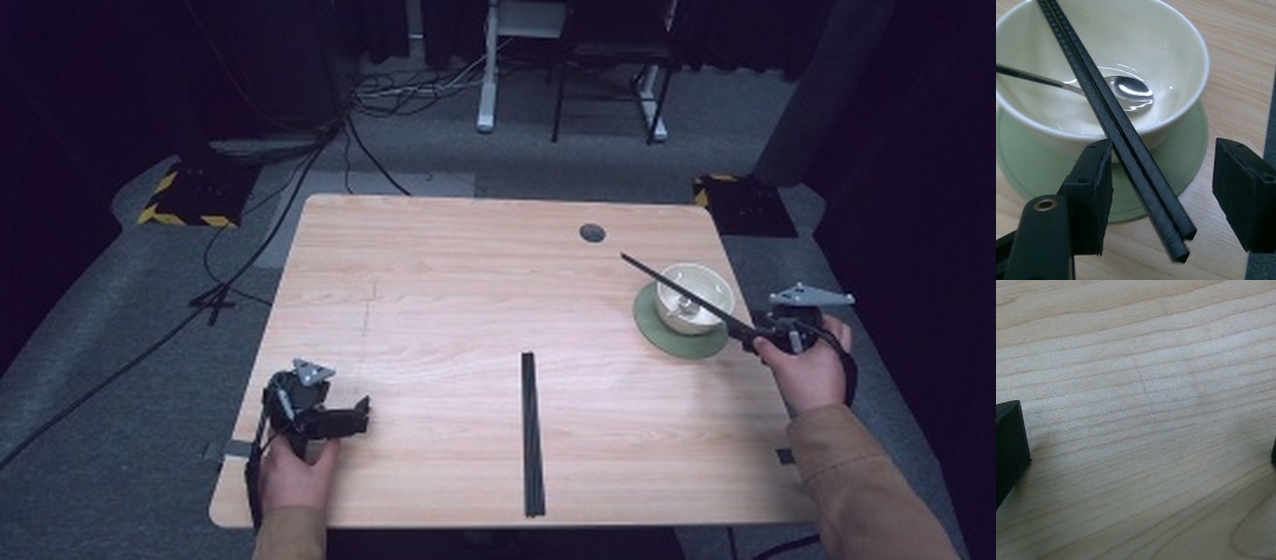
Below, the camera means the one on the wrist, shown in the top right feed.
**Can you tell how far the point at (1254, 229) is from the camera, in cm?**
About 7 centimetres.

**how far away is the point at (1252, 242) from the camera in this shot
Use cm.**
About 7 centimetres.

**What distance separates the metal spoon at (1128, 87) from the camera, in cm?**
About 18 centimetres.

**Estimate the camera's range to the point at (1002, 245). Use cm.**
About 6 centimetres.

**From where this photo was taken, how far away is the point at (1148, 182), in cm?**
About 8 centimetres.

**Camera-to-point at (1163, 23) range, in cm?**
About 17 centimetres.

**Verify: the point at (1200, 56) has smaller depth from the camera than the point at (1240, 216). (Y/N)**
N.

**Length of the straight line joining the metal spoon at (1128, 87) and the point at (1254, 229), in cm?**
About 13 centimetres.

